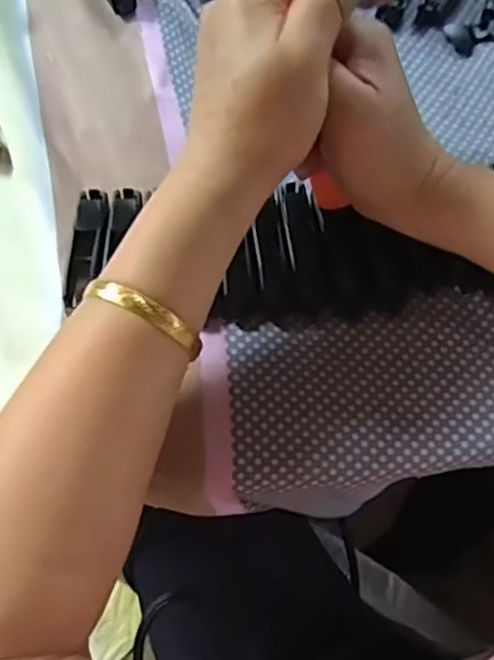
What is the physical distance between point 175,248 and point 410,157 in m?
0.107

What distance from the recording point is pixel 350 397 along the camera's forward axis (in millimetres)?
313

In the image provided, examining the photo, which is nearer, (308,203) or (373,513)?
(308,203)

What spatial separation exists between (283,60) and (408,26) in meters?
0.207

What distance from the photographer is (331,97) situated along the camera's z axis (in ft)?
0.827

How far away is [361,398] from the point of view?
313mm

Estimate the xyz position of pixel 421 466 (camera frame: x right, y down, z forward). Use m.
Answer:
(0.082, 0.064, 0.305)

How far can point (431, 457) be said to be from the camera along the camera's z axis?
0.999ft

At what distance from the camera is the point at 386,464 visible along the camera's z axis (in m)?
0.304

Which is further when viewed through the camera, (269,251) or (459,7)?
(459,7)

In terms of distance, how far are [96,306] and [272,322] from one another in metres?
0.106

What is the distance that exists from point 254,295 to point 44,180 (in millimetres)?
137

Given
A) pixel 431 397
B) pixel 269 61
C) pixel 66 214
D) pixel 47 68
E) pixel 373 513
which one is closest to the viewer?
pixel 269 61

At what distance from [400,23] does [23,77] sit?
0.234m

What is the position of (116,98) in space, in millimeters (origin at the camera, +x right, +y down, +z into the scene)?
(-78, -138, 378)

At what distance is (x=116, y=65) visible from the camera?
0.386m

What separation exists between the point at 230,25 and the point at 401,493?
52.7 cm

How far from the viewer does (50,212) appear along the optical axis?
13.68 inches

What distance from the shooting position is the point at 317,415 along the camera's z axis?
0.310 meters

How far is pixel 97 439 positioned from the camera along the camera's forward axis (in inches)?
9.16

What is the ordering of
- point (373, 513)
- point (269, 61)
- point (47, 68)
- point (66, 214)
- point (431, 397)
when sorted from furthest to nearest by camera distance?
point (373, 513)
point (47, 68)
point (66, 214)
point (431, 397)
point (269, 61)

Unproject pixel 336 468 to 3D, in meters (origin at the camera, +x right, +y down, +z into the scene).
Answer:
(0.042, 0.066, 0.304)

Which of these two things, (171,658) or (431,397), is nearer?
(431,397)
